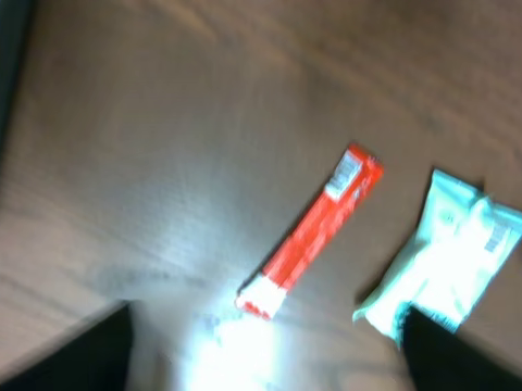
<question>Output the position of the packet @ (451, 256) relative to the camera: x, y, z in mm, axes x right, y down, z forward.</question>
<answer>[137, 44, 257]</answer>
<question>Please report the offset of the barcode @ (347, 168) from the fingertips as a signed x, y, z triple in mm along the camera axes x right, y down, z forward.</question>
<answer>[63, -54, 170]</answer>
